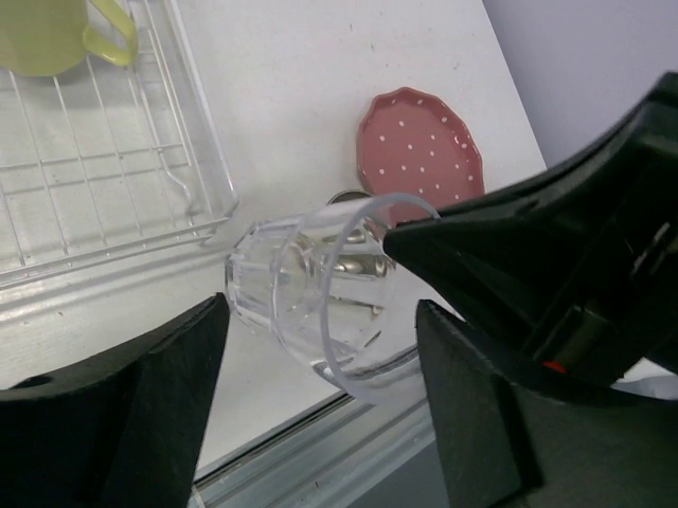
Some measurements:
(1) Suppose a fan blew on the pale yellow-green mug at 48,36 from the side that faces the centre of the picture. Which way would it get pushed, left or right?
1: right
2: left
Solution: 2
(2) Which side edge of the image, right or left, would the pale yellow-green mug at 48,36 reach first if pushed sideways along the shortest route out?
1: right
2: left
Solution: 2
